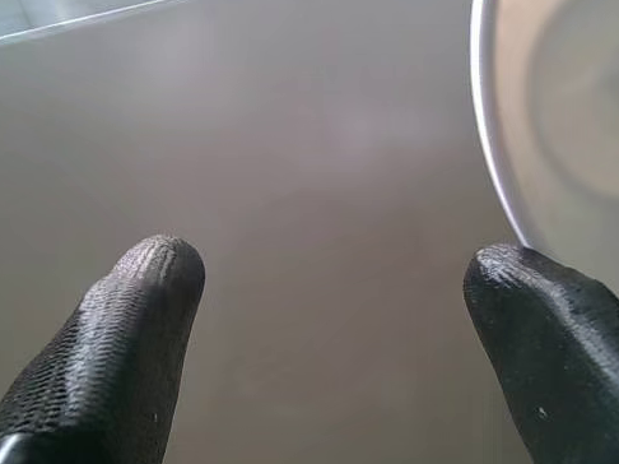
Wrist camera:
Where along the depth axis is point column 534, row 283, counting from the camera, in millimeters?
I'd estimate 81 mm.

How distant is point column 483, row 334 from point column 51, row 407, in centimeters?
About 7.3 cm.

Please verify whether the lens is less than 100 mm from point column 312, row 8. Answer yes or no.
no

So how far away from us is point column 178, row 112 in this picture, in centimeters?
28.8 cm or so.

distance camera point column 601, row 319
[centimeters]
6.9 cm, roughly.

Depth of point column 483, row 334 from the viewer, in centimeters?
Looks like 9.8 cm.

